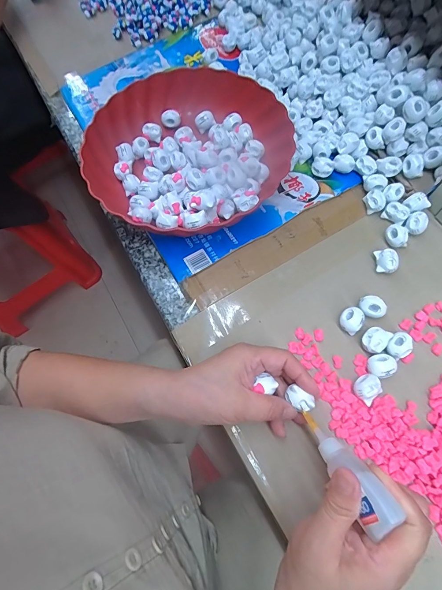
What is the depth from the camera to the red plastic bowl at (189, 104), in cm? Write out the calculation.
Opposite edges: (80, 151), (295, 151)
Physical size across the line of sight ≈ 26.6 cm
Size in pixels = 295 - 80 = 215 px
Focal length ≈ 330 px
Depth = focal length · physical size / size in pixels = 330 · 26.6 / 215 = 40.8 cm
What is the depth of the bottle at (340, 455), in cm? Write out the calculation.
Opposite edges: (303, 411), (390, 532)
Physical size across the line of sight ≈ 10.7 cm
Size in pixels = √((390 - 303)² + (532 - 411)²) = 149 px
Depth = focal length · physical size / size in pixels = 330 · 10.7 / 149 = 23.7 cm
